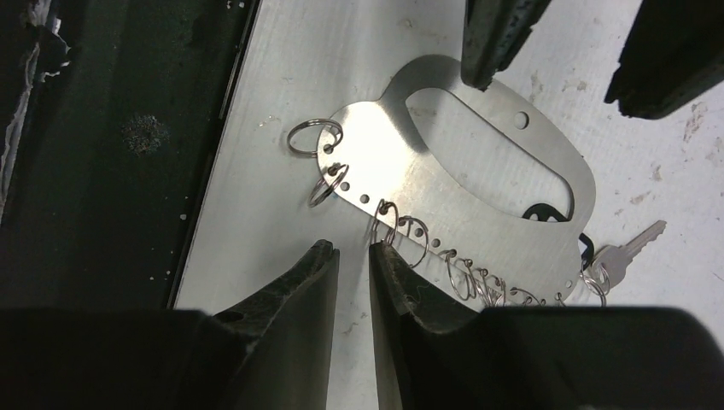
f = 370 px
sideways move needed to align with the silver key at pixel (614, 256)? Maybe 14.1 centimetres to the right.
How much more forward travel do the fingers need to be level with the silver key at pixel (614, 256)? The silver key at pixel (614, 256) is 2.4 centimetres ahead.
